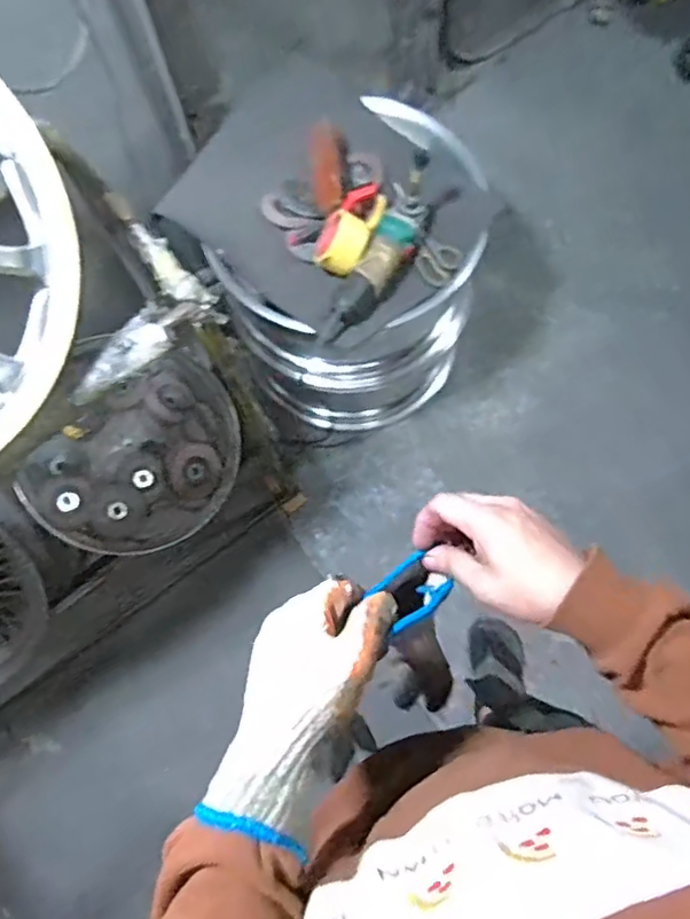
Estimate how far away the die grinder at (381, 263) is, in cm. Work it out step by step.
Endpoints: (380, 188), (321, 342)
Real span ≈ 27.5 cm
Span in pixels = √((380 - 321)² + (342 - 188)²) = 165 px
Focal length ≈ 650 px
Distance from the camera = focal length × real span / span in pixels = 650 × 27.5 / 165 = 108.3 cm
